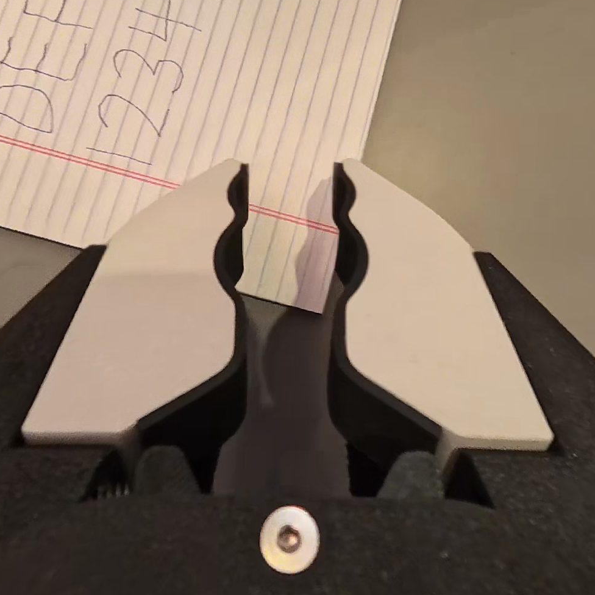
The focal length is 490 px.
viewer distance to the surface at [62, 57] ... 153 mm
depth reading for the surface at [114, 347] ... 77 mm
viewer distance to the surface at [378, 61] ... 154 mm
